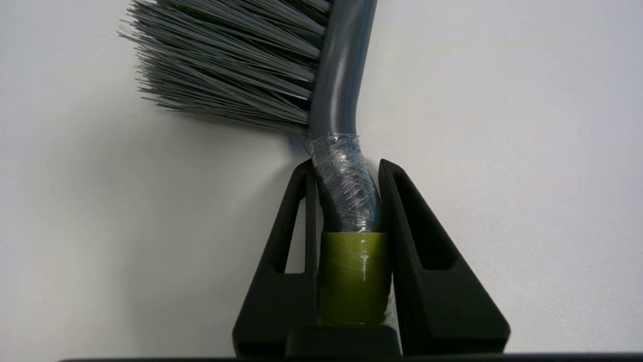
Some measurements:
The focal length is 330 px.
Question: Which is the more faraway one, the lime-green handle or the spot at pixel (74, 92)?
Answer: The spot at pixel (74, 92) is further away.

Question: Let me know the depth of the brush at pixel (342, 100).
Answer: Depth: 0.097 metres.

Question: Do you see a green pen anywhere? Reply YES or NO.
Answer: NO

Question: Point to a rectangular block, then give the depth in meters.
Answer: No rectangular block in view, so I can't say.

